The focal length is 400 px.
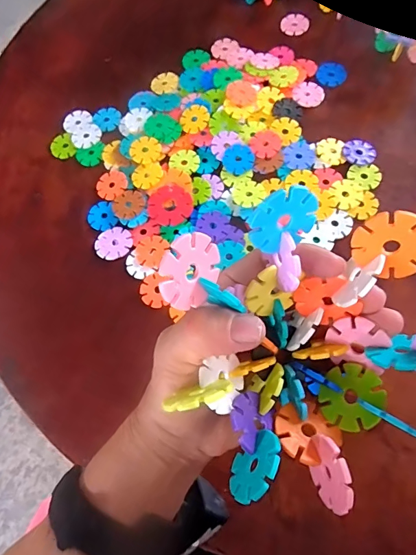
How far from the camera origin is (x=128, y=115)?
43.2 cm

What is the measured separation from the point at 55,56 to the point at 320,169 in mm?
344

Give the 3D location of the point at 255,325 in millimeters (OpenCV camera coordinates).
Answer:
(20, 20, 168)

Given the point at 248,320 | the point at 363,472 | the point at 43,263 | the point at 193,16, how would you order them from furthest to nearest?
the point at 193,16 → the point at 43,263 → the point at 363,472 → the point at 248,320

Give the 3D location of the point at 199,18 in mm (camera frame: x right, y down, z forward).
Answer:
(-11, -319, 495)

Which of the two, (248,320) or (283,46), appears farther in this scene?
(283,46)

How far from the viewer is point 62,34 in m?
0.49

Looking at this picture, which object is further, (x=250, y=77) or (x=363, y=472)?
(x=250, y=77)

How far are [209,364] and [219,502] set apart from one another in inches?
5.67

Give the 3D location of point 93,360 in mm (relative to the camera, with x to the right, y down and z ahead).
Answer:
(-100, 72, 349)

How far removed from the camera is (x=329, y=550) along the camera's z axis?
276 millimetres

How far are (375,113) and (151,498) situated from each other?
0.41 metres

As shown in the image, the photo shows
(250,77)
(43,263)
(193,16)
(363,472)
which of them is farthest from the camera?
(193,16)

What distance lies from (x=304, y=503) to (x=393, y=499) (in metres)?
0.06

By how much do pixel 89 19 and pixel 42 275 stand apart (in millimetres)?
332

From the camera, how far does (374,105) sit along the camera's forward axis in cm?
42.0

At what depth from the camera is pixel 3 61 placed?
482 mm

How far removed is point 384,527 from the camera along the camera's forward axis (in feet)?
0.93

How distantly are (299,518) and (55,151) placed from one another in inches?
15.99

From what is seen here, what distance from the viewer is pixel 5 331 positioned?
14.34 inches

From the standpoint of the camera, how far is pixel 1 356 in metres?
0.36

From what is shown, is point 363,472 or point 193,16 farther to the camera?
point 193,16

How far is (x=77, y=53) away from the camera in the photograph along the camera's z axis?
1.583ft
